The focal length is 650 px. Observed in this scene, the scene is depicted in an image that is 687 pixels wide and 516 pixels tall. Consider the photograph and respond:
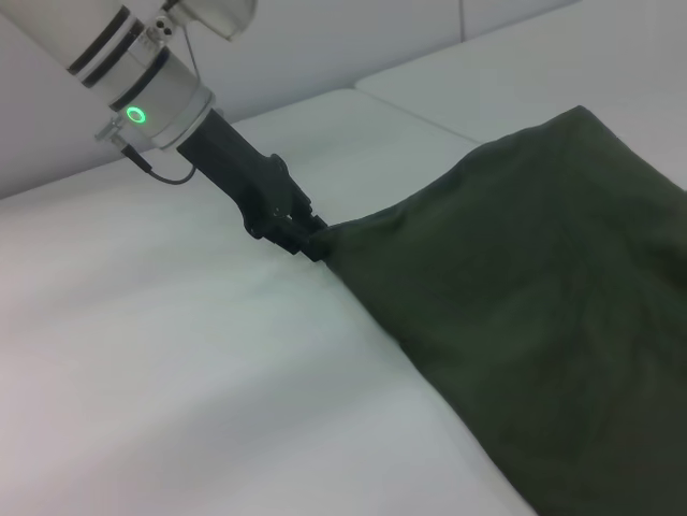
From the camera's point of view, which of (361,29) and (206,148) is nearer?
(206,148)

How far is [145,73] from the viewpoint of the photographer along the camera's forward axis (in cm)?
40.9

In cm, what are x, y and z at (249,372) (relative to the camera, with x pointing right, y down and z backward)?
(-6.7, 7.5, -43.4)

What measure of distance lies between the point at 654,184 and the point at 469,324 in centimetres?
22.1

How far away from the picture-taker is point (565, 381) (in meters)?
0.381

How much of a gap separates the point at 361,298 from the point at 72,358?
217 millimetres

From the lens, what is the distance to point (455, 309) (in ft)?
1.478

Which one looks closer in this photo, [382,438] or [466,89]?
[382,438]

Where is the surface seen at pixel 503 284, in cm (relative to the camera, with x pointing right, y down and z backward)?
(11.0, 1.7, -46.4)

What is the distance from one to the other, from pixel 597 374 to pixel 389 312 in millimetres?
138

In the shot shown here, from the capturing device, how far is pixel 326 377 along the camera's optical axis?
0.417 metres

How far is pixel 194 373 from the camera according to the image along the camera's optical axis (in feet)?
1.452

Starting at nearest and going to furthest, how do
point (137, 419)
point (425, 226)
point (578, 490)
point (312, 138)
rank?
point (578, 490) → point (137, 419) → point (425, 226) → point (312, 138)

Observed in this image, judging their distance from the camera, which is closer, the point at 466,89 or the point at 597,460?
the point at 597,460

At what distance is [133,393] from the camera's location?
43.6 centimetres

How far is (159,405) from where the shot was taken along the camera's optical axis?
423mm

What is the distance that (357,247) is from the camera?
50.9 cm

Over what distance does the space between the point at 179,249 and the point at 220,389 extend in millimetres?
198

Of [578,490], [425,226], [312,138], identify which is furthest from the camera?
[312,138]

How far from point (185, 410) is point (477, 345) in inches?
7.51

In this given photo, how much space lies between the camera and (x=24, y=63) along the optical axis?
69.4 centimetres

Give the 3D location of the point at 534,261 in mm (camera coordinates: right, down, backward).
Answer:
(135, 1, -480)

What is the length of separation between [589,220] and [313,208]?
0.797ft
